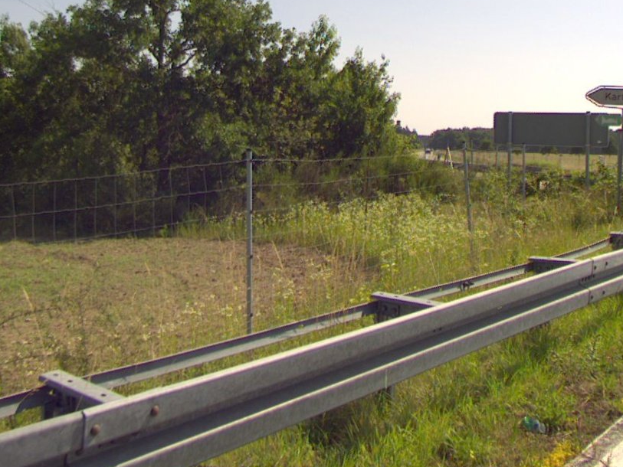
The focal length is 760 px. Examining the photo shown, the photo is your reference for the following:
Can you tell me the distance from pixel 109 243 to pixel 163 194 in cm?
381

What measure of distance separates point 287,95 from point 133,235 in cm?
835

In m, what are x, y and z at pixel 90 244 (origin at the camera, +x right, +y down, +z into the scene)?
(-4.94, 0.25, 16.71)

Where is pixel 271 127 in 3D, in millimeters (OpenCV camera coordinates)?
(-1174, -2978, 22052)

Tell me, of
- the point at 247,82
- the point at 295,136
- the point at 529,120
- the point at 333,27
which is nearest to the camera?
the point at 529,120

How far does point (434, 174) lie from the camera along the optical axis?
856 inches

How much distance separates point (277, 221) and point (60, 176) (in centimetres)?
618

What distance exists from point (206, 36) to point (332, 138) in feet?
21.8

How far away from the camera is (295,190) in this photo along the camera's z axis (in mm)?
20870

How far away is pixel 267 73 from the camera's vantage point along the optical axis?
22303 mm

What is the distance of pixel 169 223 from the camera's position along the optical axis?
1947 cm

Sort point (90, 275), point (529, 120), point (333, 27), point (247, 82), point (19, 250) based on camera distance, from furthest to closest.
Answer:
point (333, 27) > point (247, 82) > point (529, 120) > point (19, 250) > point (90, 275)

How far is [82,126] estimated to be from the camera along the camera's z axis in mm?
20689

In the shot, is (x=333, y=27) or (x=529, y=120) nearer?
(x=529, y=120)

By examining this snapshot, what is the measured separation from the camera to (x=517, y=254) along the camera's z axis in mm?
9973

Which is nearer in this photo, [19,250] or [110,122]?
[19,250]

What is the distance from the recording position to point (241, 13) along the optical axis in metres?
21.0

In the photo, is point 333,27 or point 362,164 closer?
point 362,164

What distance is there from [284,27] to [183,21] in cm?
273

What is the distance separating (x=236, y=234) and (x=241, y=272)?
15.3 feet

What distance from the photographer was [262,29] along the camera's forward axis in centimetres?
1941

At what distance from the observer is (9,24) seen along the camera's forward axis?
23.0 m

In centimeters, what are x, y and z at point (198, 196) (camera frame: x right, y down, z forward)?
(-325, -100, 2159)
